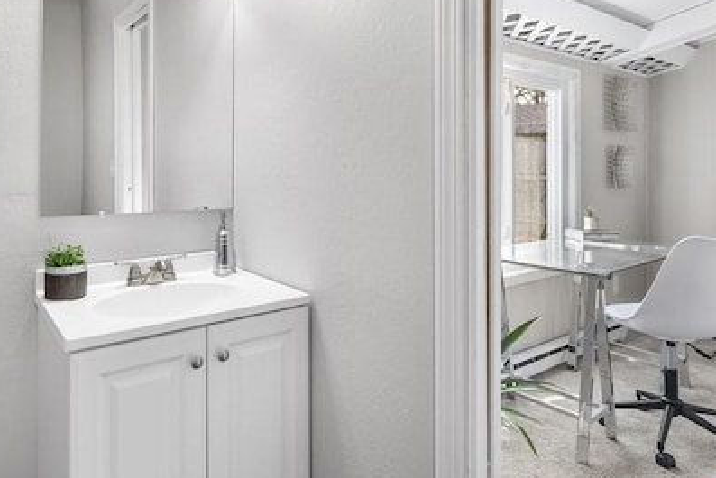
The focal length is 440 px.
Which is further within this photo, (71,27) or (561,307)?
(561,307)

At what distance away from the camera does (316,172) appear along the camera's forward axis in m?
1.27

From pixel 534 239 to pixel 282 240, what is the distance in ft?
5.83

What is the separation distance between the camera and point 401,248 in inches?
42.1

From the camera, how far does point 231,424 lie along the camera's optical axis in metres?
1.22

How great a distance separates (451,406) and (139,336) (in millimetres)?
719

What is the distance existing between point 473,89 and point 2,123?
4.45 feet

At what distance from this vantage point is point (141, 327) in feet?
3.40

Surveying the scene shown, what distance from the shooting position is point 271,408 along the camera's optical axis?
1292 mm

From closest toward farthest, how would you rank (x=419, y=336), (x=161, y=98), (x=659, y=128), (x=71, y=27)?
(x=419, y=336), (x=71, y=27), (x=161, y=98), (x=659, y=128)

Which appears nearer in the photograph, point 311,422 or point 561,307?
point 311,422

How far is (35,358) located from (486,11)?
5.28 ft

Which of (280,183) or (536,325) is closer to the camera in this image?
(280,183)

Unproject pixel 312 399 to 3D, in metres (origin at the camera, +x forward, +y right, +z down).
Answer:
(1.38, -0.15, 0.47)

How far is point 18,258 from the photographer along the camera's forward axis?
50.1 inches

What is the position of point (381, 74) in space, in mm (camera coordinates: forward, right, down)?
(1060, 50, -406)

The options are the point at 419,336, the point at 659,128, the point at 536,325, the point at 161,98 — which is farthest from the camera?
the point at 536,325

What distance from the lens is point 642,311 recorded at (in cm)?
214

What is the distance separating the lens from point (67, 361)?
3.17 feet

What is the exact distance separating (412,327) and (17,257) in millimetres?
1207

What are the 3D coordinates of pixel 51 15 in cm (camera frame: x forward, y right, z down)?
(124, -100, -72)

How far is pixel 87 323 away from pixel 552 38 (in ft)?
7.39

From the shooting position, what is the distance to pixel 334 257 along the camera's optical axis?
125 centimetres
